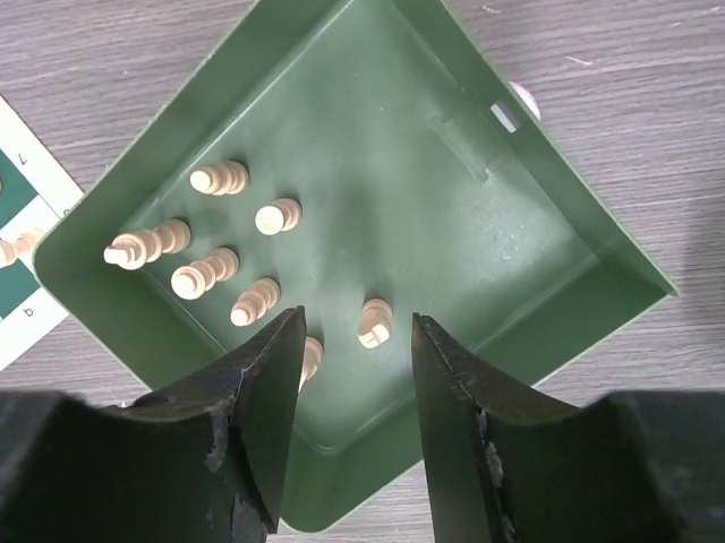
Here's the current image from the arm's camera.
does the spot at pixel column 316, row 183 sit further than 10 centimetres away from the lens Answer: yes
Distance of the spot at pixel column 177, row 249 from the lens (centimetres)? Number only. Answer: 22.9
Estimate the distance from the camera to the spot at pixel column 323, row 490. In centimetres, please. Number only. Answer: 23.1
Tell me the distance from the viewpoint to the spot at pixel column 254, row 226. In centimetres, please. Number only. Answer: 23.4
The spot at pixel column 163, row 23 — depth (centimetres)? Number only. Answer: 21.4
